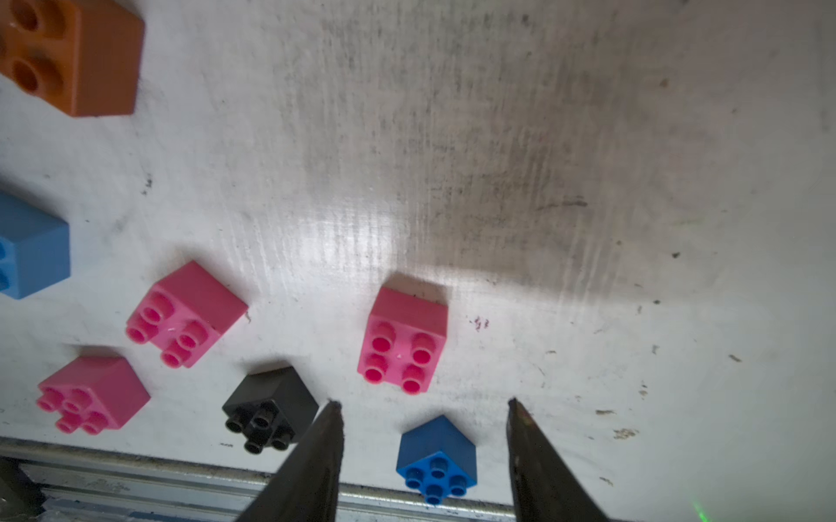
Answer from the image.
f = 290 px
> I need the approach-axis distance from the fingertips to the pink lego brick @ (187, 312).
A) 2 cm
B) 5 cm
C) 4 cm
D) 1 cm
C)
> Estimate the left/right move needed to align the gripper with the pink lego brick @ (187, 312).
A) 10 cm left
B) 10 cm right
A)
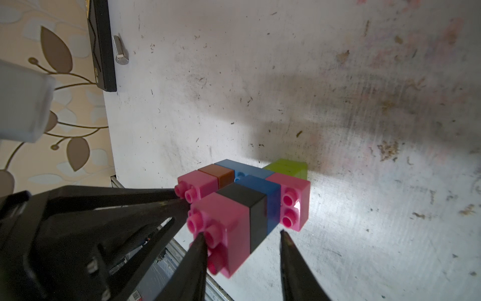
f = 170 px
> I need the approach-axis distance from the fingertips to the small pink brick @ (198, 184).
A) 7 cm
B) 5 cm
B)
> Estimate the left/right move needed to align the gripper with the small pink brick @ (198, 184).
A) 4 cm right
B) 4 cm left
B)
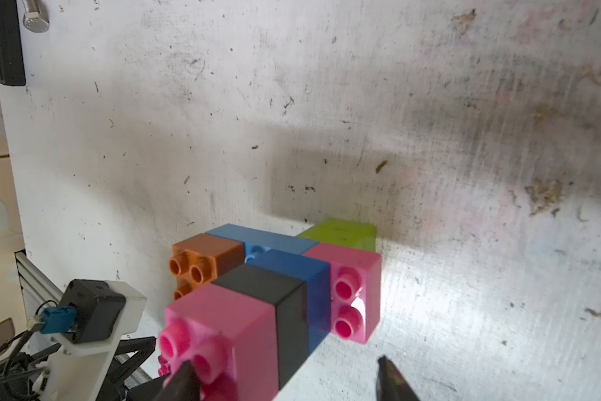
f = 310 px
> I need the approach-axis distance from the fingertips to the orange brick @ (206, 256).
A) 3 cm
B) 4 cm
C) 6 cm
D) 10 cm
C)
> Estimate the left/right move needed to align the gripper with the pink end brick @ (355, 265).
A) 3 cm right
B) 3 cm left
A)
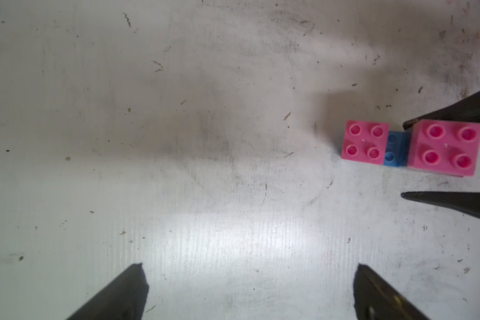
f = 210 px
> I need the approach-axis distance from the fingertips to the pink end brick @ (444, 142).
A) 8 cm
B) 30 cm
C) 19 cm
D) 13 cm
A)
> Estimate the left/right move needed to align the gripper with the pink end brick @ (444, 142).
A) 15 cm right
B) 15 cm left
A)
